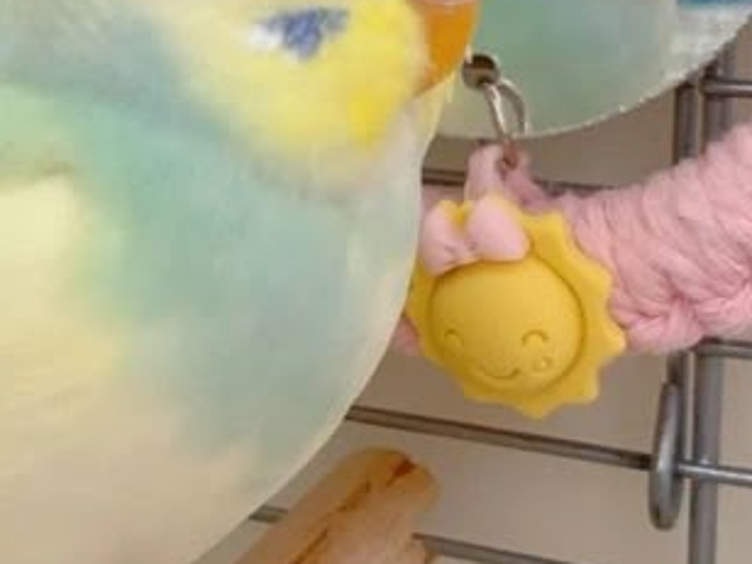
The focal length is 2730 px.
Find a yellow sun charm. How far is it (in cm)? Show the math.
Position in the image: (521, 321)
Edges: (406, 313), (621, 330)
Size in the image = sqrt((621 - 406)**2 + (330 - 313)**2) = 216 px
True size ~ 2.0 cm
Depth = focal length * true size / size in the image = 2730 * 2.0 / 216 = 25.3 cm
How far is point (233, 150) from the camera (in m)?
0.218
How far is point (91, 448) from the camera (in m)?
0.216
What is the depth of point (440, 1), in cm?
21.9
